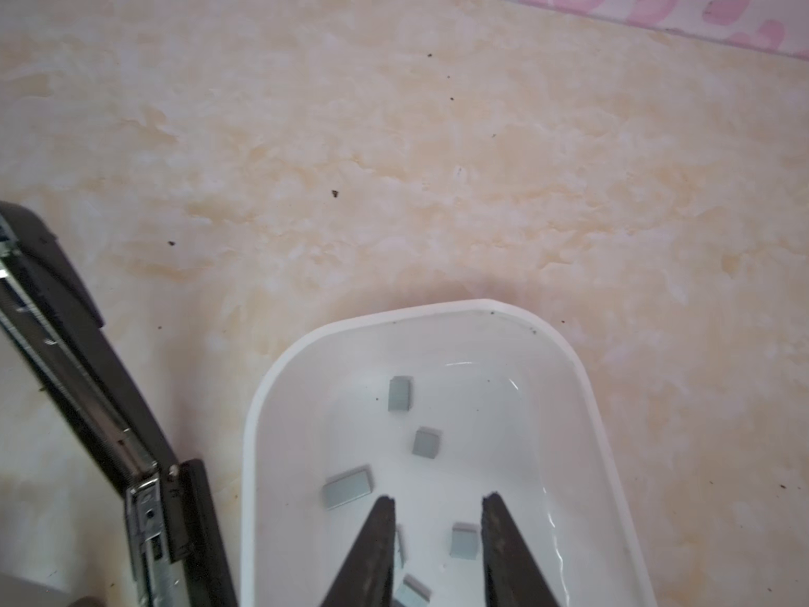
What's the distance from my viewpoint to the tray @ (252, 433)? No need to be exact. Approx. 0.16 m
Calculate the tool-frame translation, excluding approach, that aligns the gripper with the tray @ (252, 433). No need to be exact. 0.08 m to the left; 0.03 m down
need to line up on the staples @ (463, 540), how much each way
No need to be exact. 0.02 m to the right; 0.11 m down
